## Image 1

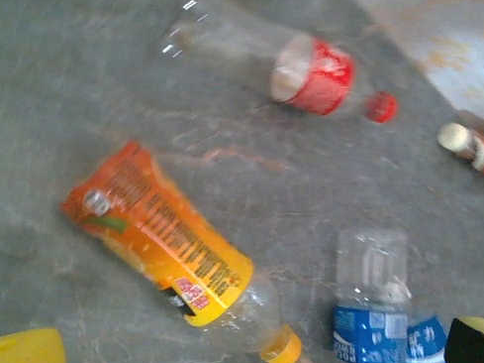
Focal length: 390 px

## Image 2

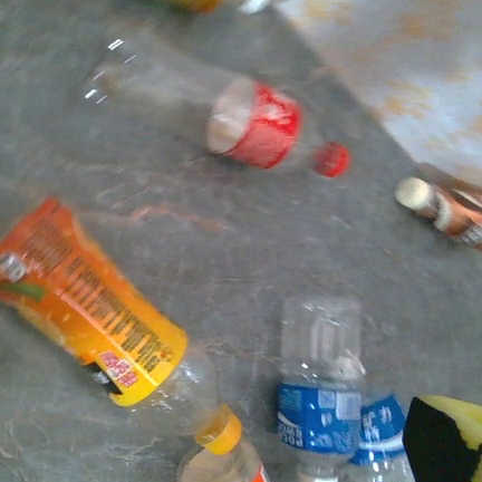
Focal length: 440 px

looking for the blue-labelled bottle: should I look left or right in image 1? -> Right.
